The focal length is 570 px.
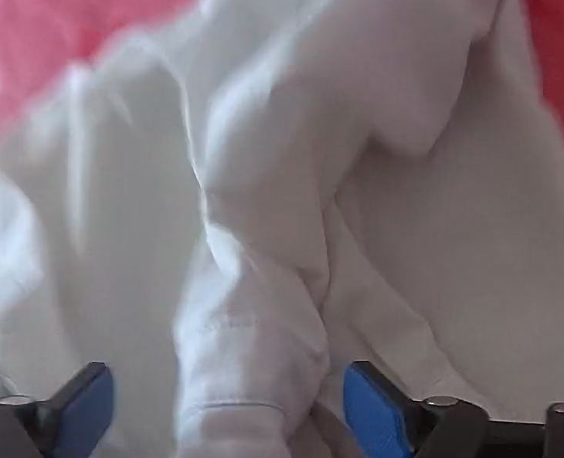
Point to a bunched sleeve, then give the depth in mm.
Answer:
[242,364], 146 mm

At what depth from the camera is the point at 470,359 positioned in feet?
0.608

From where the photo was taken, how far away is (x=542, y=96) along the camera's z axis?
0.652 feet

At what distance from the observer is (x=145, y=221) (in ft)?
0.854

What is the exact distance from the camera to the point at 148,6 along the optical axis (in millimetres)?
340

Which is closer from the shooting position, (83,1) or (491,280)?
(491,280)

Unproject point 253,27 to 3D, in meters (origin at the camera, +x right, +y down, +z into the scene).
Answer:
(-0.008, -0.065, 0.177)

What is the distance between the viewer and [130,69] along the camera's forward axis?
273 mm

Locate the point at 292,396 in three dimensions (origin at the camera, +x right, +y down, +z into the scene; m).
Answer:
(0.003, 0.044, 0.148)

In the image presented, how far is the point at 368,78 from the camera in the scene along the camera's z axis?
0.178 metres

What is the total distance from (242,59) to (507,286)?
11.5 cm

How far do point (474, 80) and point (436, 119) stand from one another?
25 millimetres

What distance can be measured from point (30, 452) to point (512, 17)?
209mm

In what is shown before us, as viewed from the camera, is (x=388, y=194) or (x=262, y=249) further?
(x=388, y=194)

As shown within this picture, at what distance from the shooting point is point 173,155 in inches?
10.31

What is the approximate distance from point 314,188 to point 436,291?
62 mm

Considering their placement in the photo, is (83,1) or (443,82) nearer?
(443,82)

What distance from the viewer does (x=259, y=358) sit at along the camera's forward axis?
0.147 meters
